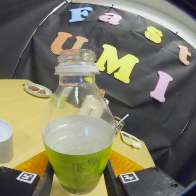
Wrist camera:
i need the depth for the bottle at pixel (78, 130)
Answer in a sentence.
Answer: The z-distance from the camera to the bottle at pixel (78, 130) is 7.2 centimeters.
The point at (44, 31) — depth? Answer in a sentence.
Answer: The camera depth at the point at (44, 31) is 79.1 centimeters.
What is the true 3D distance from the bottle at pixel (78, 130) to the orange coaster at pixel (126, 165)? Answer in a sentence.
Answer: In the real scene, the bottle at pixel (78, 130) and the orange coaster at pixel (126, 165) are separated by 7.2 centimeters, point to point.
